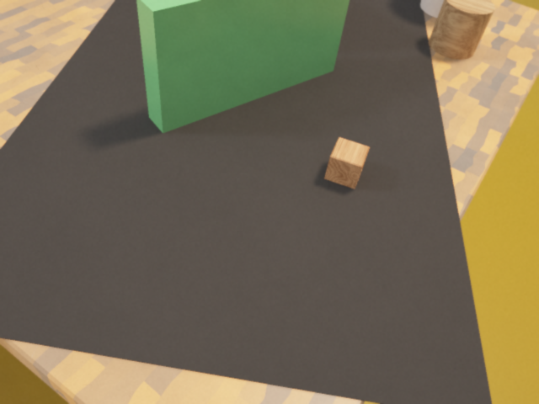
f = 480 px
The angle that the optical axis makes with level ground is 48 degrees.
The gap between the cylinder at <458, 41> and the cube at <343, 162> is 0.238m.
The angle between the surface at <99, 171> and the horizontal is 0 degrees.
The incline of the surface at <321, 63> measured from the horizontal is 90 degrees.
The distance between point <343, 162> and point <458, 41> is 0.269m.
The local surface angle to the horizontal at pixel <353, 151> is 0 degrees.
